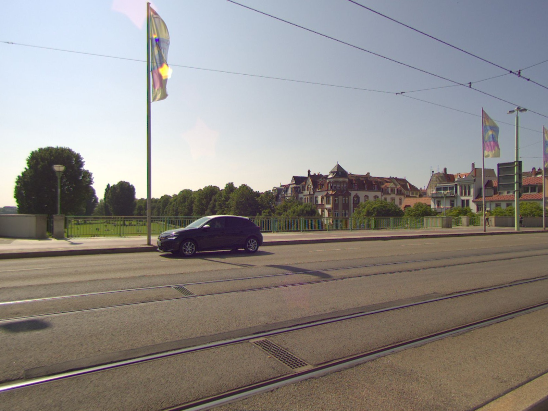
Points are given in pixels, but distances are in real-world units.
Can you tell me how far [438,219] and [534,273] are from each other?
2750 cm

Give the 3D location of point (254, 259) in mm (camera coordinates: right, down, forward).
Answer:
(-606, 1603, 10428)

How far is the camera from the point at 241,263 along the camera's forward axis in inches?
369

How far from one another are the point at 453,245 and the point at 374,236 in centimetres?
591

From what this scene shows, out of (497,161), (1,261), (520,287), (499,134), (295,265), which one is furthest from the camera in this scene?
(497,161)

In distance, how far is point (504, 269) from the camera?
8.32 m

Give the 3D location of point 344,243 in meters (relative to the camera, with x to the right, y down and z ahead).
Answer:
(3.23, 1.70, 15.85)

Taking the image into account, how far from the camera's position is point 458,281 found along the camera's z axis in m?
6.94

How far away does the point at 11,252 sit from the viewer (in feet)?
36.3

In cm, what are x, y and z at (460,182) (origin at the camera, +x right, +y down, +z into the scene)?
(4003, -484, 7444)

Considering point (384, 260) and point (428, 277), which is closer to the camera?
point (428, 277)

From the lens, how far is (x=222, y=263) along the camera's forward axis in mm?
9189

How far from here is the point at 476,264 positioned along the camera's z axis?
9.02 m

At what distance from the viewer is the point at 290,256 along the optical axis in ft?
36.0

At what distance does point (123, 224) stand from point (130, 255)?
24.6 feet

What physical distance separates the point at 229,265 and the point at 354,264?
3239 mm

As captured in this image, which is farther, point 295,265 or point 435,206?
point 435,206

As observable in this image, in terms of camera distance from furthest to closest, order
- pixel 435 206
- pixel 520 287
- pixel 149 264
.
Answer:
pixel 435 206
pixel 149 264
pixel 520 287

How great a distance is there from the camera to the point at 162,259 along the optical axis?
33.2 feet

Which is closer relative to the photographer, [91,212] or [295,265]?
[295,265]

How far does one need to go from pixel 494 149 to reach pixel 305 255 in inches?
973

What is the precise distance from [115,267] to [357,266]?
6.18 meters

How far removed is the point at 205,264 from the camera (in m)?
8.95
